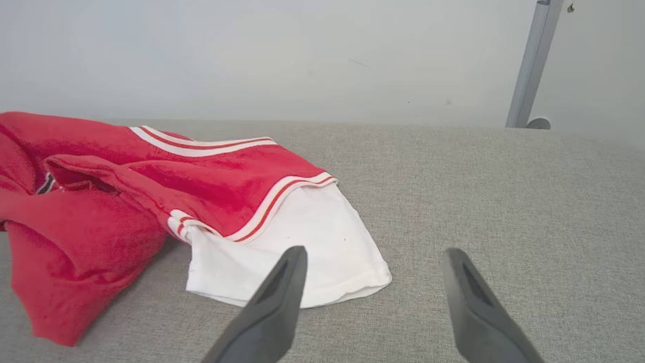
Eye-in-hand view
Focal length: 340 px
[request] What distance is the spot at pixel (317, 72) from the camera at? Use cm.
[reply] ~59 cm
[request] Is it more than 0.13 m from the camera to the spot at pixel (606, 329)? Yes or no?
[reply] Yes
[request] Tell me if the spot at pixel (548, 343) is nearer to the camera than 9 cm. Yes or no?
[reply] No
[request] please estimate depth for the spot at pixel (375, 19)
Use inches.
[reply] ~21 in
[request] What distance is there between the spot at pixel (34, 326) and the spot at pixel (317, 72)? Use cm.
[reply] ~48 cm
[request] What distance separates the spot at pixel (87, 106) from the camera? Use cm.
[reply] ~73 cm
